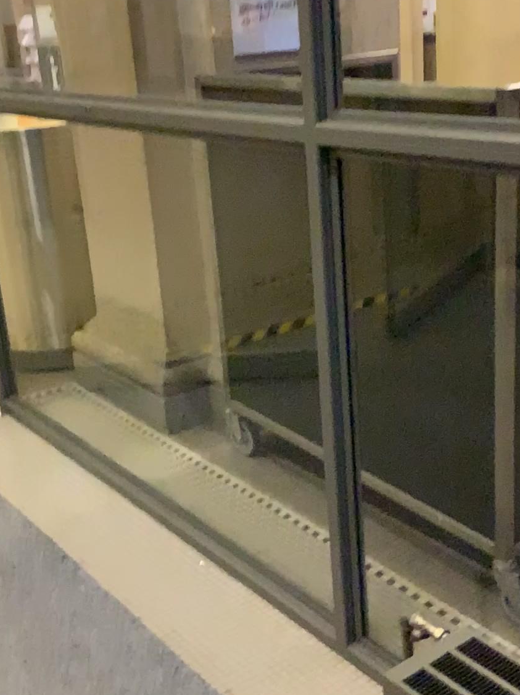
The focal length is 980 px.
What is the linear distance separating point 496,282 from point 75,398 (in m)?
2.13

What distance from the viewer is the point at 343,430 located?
2.17 metres

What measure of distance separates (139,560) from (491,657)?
3.82ft

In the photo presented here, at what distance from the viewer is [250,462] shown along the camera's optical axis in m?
3.06

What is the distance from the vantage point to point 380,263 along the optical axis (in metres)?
2.34

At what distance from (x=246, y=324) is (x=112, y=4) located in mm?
1166

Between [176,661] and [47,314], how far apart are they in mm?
2089

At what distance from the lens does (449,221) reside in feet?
6.91

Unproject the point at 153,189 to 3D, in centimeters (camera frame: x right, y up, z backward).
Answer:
(-36, 54, -337)

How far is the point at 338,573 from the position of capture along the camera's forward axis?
223cm

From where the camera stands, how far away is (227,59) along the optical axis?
3.12m

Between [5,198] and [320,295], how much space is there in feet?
7.21

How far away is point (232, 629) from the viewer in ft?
7.39

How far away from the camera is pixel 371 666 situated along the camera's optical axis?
207 centimetres

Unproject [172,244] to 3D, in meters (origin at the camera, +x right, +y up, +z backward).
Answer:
(-0.30, 0.35, -3.35)

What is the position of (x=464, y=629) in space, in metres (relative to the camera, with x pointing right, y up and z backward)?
(0.37, -0.51, -1.79)

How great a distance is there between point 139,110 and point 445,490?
4.57 feet

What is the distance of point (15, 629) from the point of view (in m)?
2.32
